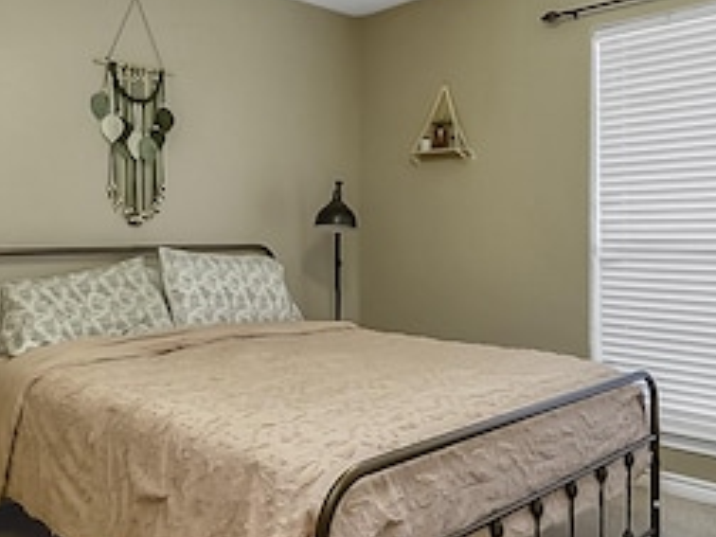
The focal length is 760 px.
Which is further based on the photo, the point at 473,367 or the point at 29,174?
the point at 29,174

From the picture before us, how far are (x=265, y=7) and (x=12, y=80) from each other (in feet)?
5.13

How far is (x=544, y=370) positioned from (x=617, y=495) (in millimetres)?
483

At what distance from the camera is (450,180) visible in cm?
434

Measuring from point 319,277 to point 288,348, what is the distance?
5.01 ft

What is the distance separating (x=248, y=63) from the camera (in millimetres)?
4221

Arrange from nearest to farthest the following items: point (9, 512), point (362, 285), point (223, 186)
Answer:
point (9, 512) < point (223, 186) < point (362, 285)

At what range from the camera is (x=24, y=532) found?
10.1 feet

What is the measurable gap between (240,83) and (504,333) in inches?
78.5

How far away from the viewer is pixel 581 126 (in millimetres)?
3744

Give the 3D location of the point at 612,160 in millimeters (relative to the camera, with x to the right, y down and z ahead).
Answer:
(1228, -533, 3682)

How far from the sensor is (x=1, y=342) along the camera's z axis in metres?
3.04

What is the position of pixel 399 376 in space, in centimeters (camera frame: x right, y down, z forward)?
(14, 35, 258)

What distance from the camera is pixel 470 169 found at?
423 cm

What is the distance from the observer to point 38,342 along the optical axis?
9.83 feet

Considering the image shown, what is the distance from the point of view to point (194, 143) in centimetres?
399

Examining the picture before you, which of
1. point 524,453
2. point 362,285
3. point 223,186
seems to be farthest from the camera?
point 362,285

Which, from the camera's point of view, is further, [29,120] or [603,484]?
[29,120]

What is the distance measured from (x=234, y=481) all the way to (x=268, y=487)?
0.39 feet

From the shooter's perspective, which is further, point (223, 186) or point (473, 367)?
point (223, 186)

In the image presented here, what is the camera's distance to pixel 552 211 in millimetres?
3894

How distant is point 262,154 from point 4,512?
2.19 metres

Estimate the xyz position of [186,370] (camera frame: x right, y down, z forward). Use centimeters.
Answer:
(-59, 34, 264)
